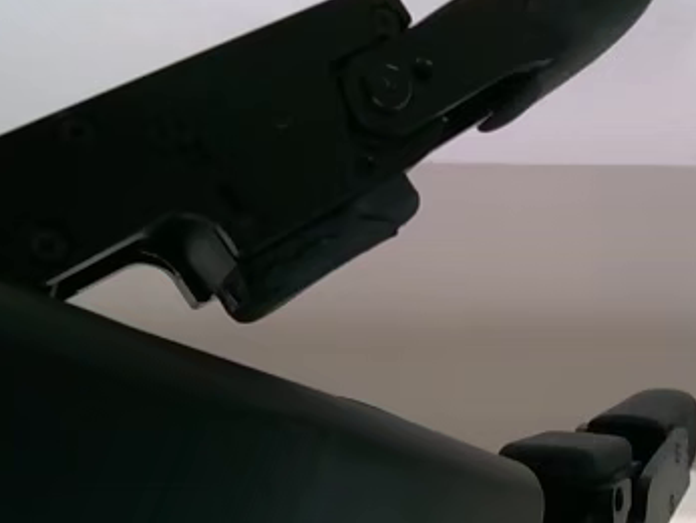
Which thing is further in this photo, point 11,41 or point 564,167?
point 564,167

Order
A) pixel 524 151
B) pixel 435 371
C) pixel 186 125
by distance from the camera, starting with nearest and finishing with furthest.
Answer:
pixel 186 125 → pixel 524 151 → pixel 435 371

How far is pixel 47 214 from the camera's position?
0.077 metres

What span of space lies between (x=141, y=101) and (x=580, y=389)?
698 mm

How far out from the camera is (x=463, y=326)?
0.717 meters

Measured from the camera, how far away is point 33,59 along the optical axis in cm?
53.2

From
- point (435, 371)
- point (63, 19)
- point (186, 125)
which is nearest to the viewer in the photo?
point (186, 125)

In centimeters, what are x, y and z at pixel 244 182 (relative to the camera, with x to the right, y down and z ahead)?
(-1.0, -0.8, 8.5)

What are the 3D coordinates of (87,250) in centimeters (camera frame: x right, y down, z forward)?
(-2.4, -0.1, 7.9)

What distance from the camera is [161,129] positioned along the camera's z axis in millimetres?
82

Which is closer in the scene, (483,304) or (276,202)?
(276,202)

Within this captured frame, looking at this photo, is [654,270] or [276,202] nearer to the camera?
[276,202]

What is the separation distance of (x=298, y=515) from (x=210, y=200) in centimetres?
3.4

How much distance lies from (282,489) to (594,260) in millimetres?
674

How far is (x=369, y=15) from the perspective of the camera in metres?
0.093

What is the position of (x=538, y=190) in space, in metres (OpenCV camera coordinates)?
(0.168, -0.063, 0.687)

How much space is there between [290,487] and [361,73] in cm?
4.8

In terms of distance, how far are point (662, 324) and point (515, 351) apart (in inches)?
5.57

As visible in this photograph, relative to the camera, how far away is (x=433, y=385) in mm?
729

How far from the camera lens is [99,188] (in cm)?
7.9

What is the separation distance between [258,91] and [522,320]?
2.141 ft

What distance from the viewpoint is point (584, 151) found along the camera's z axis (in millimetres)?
630

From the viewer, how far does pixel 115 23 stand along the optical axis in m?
0.479
